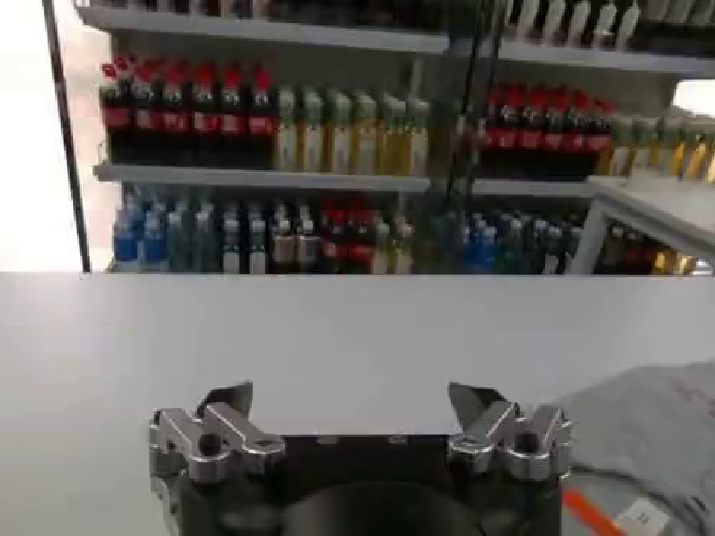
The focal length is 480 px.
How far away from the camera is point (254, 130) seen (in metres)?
1.229

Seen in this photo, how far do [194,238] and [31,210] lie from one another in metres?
1.002

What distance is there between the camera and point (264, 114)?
4.037 ft

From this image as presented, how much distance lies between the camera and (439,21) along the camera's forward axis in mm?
1271

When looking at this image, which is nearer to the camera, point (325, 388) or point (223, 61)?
point (325, 388)

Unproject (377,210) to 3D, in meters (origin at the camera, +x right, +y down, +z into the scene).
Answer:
(0.061, -0.183, 1.541)

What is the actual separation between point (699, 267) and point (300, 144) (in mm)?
1380

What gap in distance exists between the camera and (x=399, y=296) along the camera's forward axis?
1.849 feet

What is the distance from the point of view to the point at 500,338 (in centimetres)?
50.6

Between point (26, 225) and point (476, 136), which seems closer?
point (476, 136)

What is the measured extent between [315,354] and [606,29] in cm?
135.6

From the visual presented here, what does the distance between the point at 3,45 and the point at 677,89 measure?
7.792 feet

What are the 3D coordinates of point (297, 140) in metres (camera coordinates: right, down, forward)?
(-0.161, -0.338, 1.273)

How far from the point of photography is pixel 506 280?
63.9 cm

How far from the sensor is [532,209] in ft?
5.455

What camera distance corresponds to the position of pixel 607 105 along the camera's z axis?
4.791 ft

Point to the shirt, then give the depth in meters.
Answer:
(693, 436), 0.379 meters

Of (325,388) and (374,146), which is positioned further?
(374,146)
